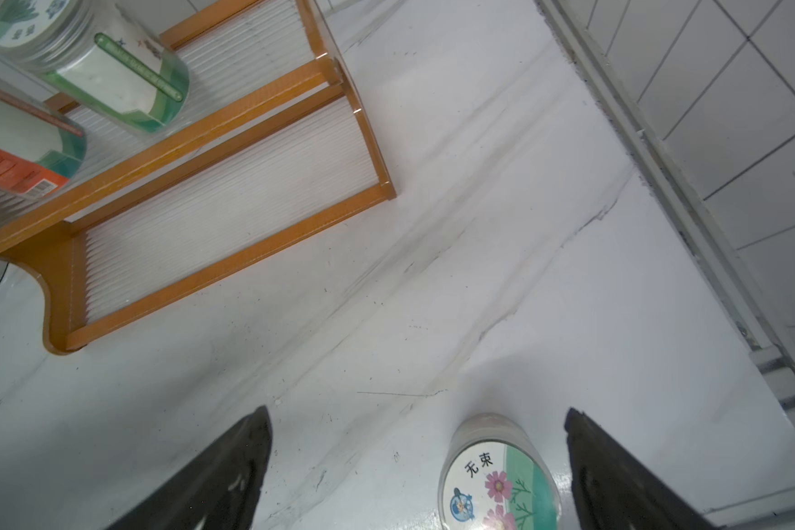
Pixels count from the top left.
Operator: Ignoring left-right and up-down, how far ahead of the fingers along the gripper's pointing direction is the container @ x=499, y=475?
Robot: 64 millimetres
Operator: what's the in-plane offset to the container @ x=499, y=475 from the tool tip's line
Robot: 57 millimetres to the right and 132 millimetres down
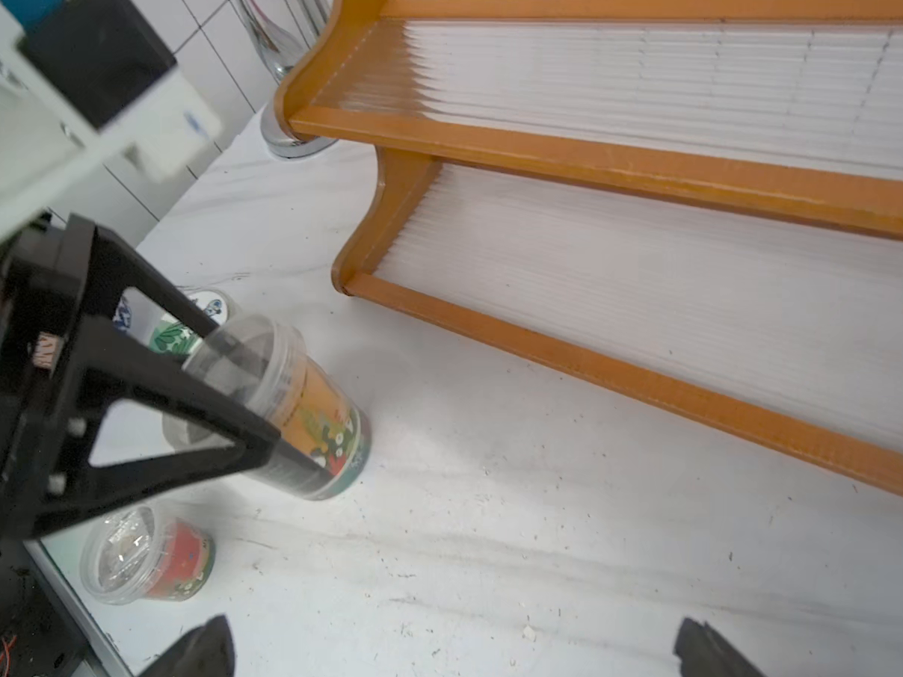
Operator: Ignoring left-right and up-down, how far ahead of the fingers along the gripper's pointing direction is the seed container @ x=316, y=403?
Robot: 216 millimetres
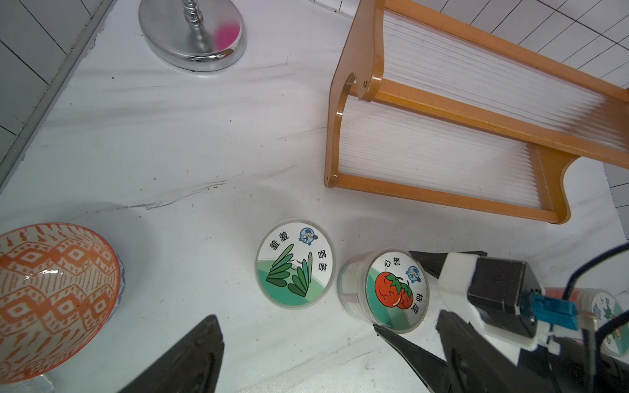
Operator: Ignoring left-right and up-down, how far ahead of the fingers along the gripper's pointing direction is the green-lidded jar?
Robot: 102 millimetres
